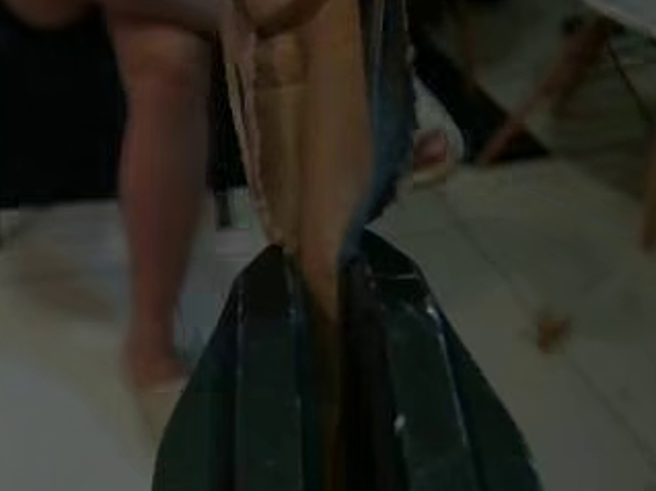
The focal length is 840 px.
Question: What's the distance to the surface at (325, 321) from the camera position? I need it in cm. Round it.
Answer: Approximately 10 centimetres

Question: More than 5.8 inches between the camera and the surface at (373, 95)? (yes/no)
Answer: No

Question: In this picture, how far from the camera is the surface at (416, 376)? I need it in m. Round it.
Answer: Approximately 0.08 metres

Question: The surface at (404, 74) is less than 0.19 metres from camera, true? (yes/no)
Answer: Yes

